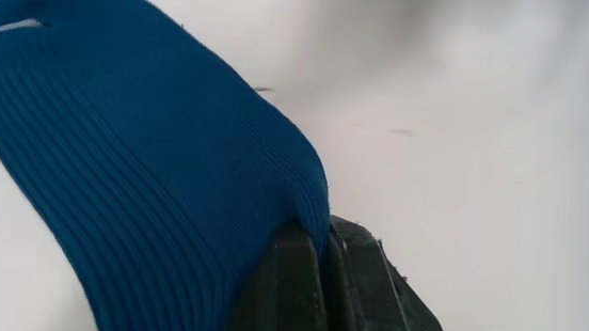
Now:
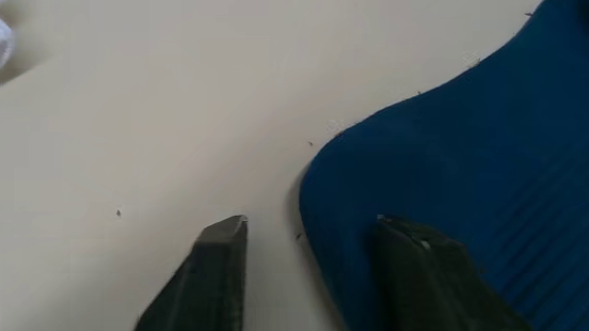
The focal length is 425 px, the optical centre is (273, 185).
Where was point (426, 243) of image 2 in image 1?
on the gripper
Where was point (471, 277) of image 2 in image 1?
on the gripper
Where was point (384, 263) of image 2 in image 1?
on the gripper
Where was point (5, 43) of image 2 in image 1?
out of view
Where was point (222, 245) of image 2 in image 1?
on the gripper
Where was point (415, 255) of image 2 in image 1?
on the gripper
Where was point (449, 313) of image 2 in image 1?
on the gripper
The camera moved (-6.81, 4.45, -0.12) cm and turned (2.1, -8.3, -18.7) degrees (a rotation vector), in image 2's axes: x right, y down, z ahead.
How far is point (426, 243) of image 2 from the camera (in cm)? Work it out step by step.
Match in image 1: it moves with the camera, so can't triangulate
Estimated depth ≈ 7.4 cm
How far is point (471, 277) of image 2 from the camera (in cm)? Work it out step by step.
Match in image 1: it moves with the camera, so can't triangulate
Estimated depth ≈ 6.6 cm
